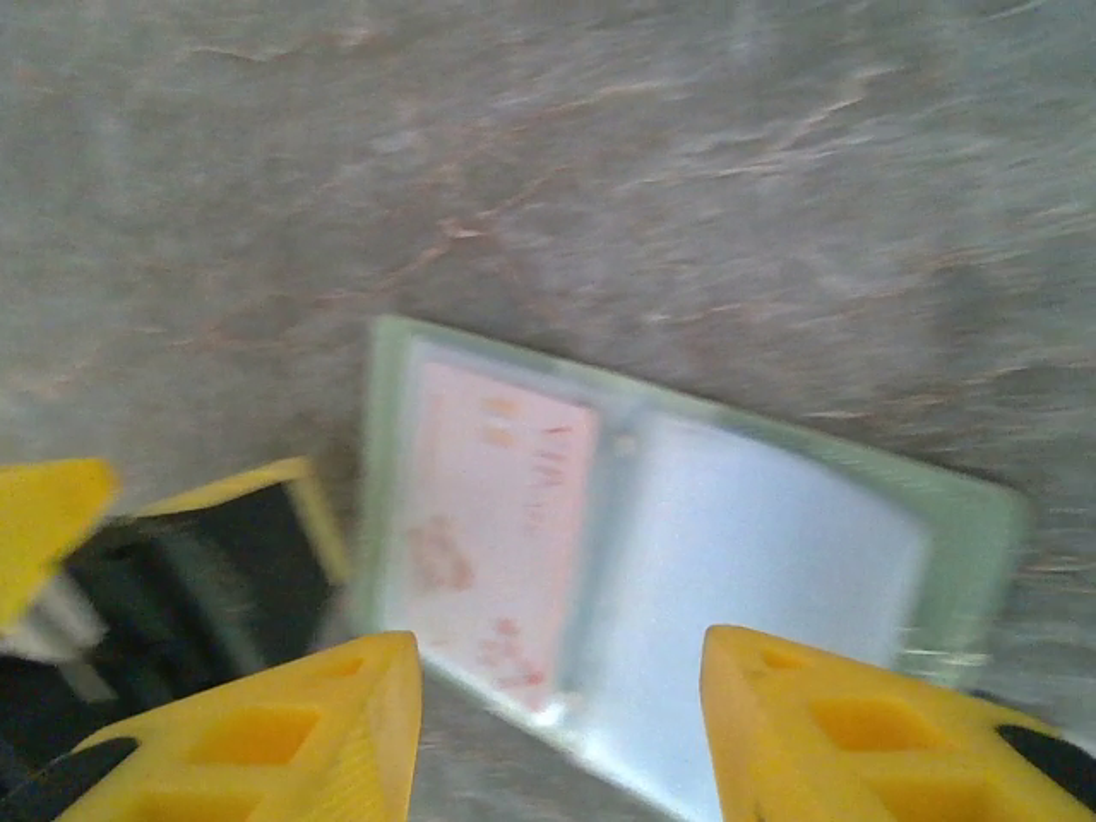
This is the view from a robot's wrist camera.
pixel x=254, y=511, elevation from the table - 52 millimetres
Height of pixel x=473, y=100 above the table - 0 millimetres
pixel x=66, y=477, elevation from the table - 45 millimetres
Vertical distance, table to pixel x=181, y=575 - 71 millimetres
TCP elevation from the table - 70 millimetres
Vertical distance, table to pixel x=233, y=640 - 63 millimetres
